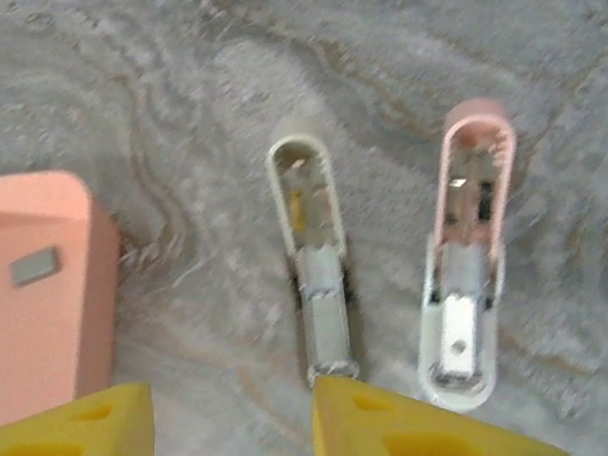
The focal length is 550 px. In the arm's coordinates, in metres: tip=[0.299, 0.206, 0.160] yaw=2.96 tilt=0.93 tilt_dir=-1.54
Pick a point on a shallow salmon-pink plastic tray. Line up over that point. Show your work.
Shallow salmon-pink plastic tray: at (101, 282)
Going straight down, the gripper lands at: (334, 438)
Offset right in the picture ≈ -0.093 m
Offset up in the picture ≈ 0.066 m
Picture right, in the arm's axes = (cos(yaw), sin(yaw)) = (cos(2.96), sin(2.96)) = (-0.984, 0.181)
Picture up, in the arm's axes = (-sin(yaw), cos(yaw)) = (-0.181, -0.984)
Move = offset right × picture right + offset up × picture up = -0.093 × (-0.984, 0.181) + 0.066 × (-0.181, -0.984) = (0.080, -0.082) m
Target = tip + move = (0.299, 0.206) + (0.080, -0.082) = (0.379, 0.124) m
Length of the move = √(0.080² + (-0.082)²) = 0.115 m
Lined up before the move (within 0.02 m)? 0.115 ≥ 0.02, so no
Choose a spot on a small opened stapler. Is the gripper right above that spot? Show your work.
Small opened stapler: at (316, 282)
Going straight down, the gripper lands at: (334, 438)
Offset right in the picture ≈ 0.002 m
Offset up in the picture ≈ 0.057 m
Picture right, in the arm's axes = (cos(yaw), sin(yaw)) = (cos(2.96), sin(2.96)) = (-0.984, 0.181)
Picture up, in the arm's axes = (-sin(yaw), cos(yaw)) = (-0.181, -0.984)
Move = offset right × picture right + offset up × picture up = 0.002 × (-0.984, 0.181) + 0.057 × (-0.181, -0.984) = (-0.012, -0.056) m
Target = tip + move = (0.299, 0.206) + (-0.012, -0.056) = (0.287, 0.150) m
Length of the move = √((-0.012)² + (-0.056)²) = 0.057 m
Lined up (within 0.02 m)? 0.057 ≥ 0.02, so no
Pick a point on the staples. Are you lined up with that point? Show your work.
Staples: at (32, 268)
Going straight down, the gripper lands at: (334, 438)
Offset right in the picture ≈ -0.141 m
Offset up in the picture ≈ 0.083 m
Picture right, in the arm's axes = (cos(yaw), sin(yaw)) = (cos(2.96), sin(2.96)) = (-0.984, 0.181)
Picture up, in the arm's axes = (-sin(yaw), cos(yaw)) = (-0.181, -0.984)
Move = offset right × picture right + offset up × picture up = -0.141 × (-0.984, 0.181) + 0.083 × (-0.181, -0.984) = (0.124, -0.107) m
Target = tip + move = (0.299, 0.206) + (0.124, -0.107) = (0.423, 0.099) m
Length of the move = √(0.124² + (-0.107)²) = 0.164 m
Lined up (within 0.02 m)? 0.164 ≥ 0.02, so no
